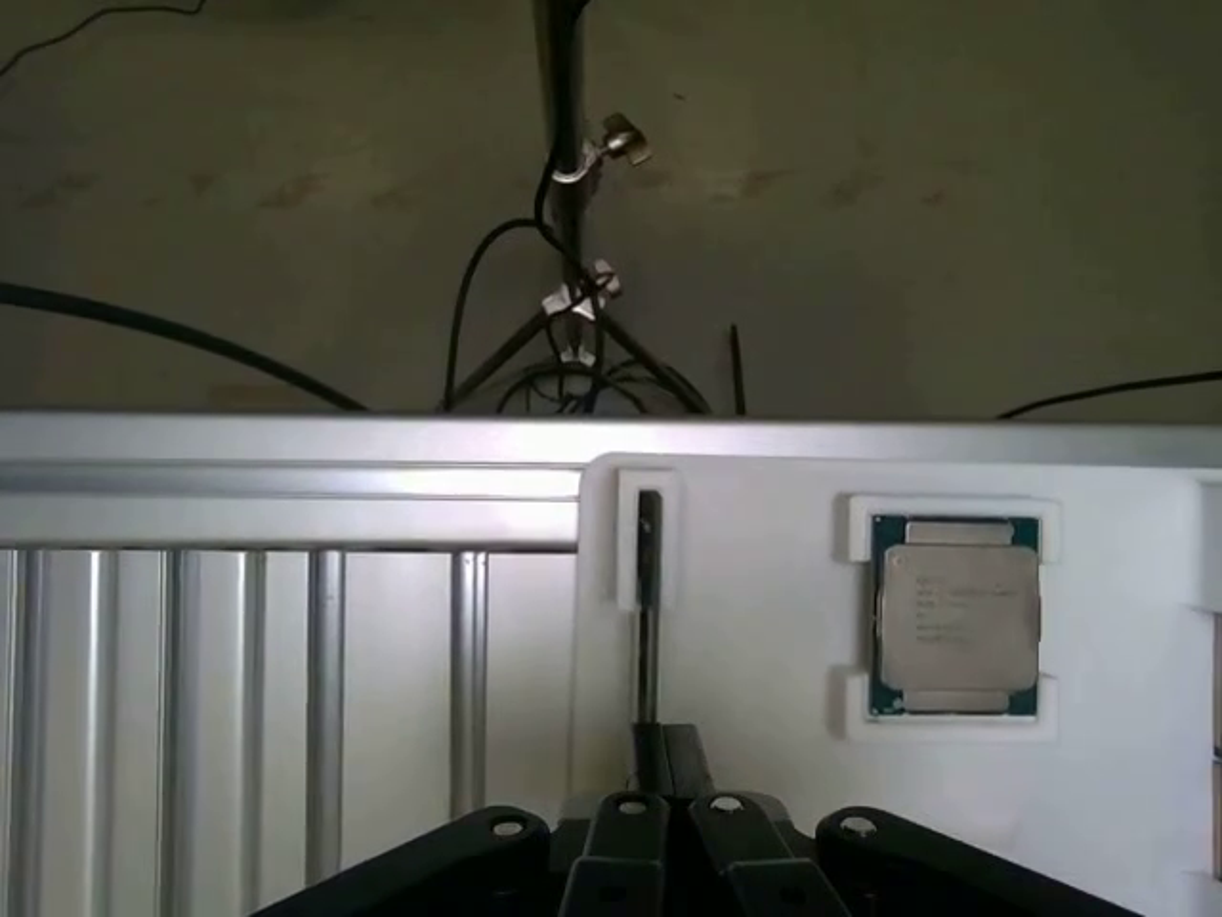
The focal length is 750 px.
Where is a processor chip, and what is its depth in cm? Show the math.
Position in the image: (957, 581)
Edge pixels: (954, 712), (957, 517)
Apparent size = sqrt((957 - 954)^2 + (712 - 517)^2) = 195 px
Physical size ≈ 5.1 cm
Depth = focal length * physical size / apparent size = 750 * 5.1 / 195 = 19.6 cm
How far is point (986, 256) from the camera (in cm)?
110.6
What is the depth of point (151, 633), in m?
0.207
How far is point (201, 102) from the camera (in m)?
1.065
